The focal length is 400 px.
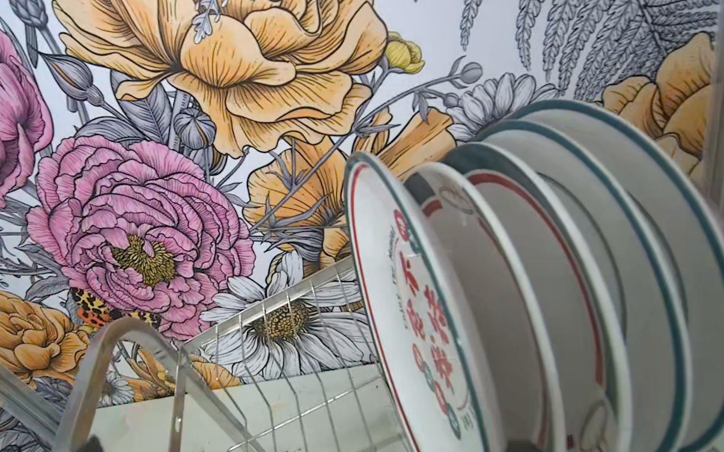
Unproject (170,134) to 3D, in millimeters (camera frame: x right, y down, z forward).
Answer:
(-239, -105, 473)

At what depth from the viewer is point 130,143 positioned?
1.564 ft

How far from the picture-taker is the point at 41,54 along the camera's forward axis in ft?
1.374

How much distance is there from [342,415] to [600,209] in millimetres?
543

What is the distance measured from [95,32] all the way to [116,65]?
0.119 ft

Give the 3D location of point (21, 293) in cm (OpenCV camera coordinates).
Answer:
(-58.9, 10.9, 61.7)

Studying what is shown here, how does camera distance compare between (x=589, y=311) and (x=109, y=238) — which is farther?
(x=109, y=238)

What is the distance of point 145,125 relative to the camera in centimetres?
46.6

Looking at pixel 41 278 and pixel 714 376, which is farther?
pixel 41 278

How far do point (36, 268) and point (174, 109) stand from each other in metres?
0.386

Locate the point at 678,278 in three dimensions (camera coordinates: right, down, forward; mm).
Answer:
(114, 18, 167)

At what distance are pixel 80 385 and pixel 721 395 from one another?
11.89 inches

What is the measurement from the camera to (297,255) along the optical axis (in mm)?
571

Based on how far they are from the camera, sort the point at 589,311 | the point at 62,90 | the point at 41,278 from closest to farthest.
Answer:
1. the point at 589,311
2. the point at 62,90
3. the point at 41,278

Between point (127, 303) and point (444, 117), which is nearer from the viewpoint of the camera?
point (444, 117)

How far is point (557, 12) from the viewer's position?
0.416 m

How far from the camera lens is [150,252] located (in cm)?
56.9

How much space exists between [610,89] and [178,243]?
0.552 m

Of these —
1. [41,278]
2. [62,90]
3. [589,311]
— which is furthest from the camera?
[41,278]

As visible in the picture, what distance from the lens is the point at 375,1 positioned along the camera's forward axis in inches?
15.91

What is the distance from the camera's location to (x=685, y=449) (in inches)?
7.23

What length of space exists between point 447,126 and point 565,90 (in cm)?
11.8

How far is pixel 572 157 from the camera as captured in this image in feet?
0.623
